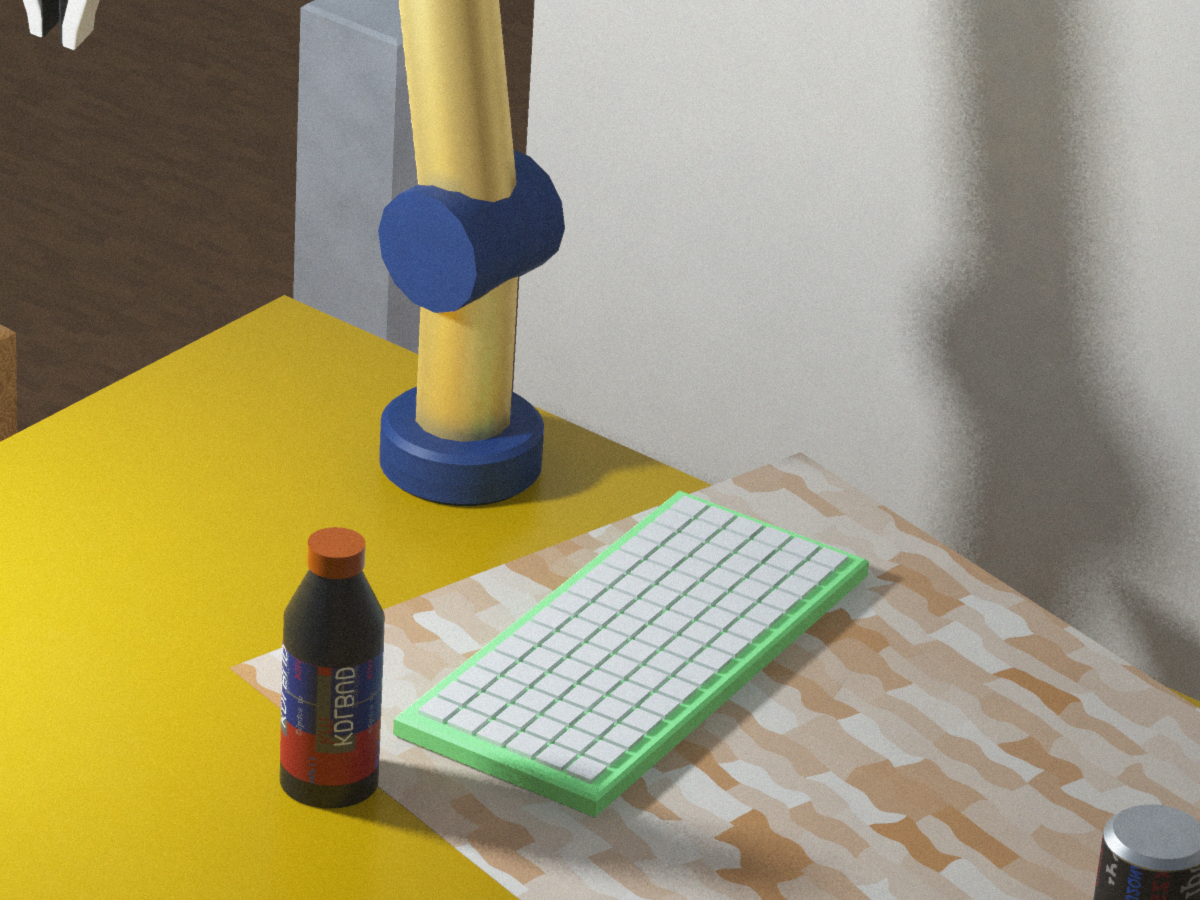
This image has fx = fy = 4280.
(1) The spot at pixel [850, 3] vs the bottle at [332, 677], which is nearer the lens?
Solution: The bottle at [332, 677].
(2) Which is closer to where the photo was taken from, the spot at pixel [553, 168] or the spot at pixel [425, 287]?
Solution: The spot at pixel [425, 287].
(3) Is the spot at pixel [330, 509] less than 5 feet away from where the picture was taken? Write 1 for yes and 0 for no.
Solution: 0
(4) What is the distance between the camera and the keyboard at [631, 652]? (in feet)
Solution: 7.8 feet.
(5) Of the spot at pixel [595, 231] and the spot at pixel [770, 620], which sits deeper in the scene?
Solution: The spot at pixel [595, 231].
(6) The spot at pixel [585, 611] — depth? (in feet)
Solution: 7.9 feet.
